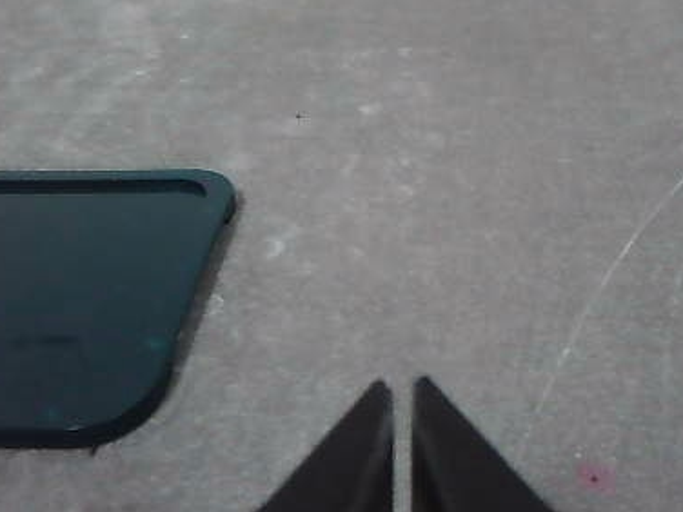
Let me know the depth of the spot at (536, 394). Give it in cm. A rough figure will do. Write numbers in words.
Twenty-eight centimetres
How far into the scene is the spot at (304, 28), counting from the camera (cm)? A rough figure will do. Write numbers in words.
Fifty-six centimetres
Give me the depth of the spot at (582, 118). Give it in cm. A rough figure will do. Write numbers in words.
Forty-three centimetres
Check which of the spot at (115, 84) and the spot at (278, 316) is farther from the camera.
The spot at (115, 84)
